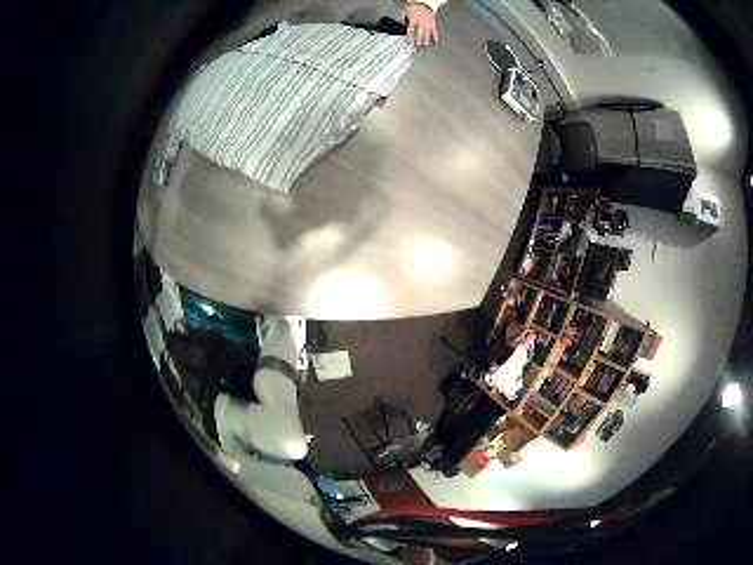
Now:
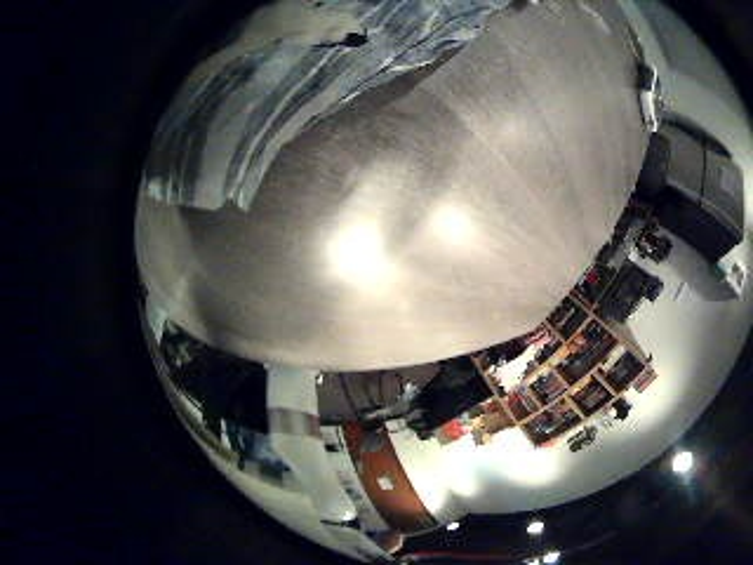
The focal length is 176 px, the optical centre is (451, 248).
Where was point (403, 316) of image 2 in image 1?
[342, 267]
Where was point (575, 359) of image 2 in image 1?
[573, 350]
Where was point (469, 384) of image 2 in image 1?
[477, 409]
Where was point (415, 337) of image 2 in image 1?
[354, 287]
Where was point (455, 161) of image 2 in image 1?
[349, 185]
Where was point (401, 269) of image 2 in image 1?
[335, 235]
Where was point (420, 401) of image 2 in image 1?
[435, 438]
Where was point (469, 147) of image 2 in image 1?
[354, 178]
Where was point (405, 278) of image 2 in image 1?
[338, 241]
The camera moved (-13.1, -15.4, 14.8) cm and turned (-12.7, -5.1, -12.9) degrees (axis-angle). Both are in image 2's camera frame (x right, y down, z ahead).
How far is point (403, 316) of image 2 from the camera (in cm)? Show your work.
Same point in image 1: (342, 267)
Lens distortion: too large to triangulate
Depth ≈ 18.0 cm
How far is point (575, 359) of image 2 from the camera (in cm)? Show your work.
Same point in image 1: (573, 350)
Lens distortion: too large to triangulate
Depth ≈ 142.7 cm
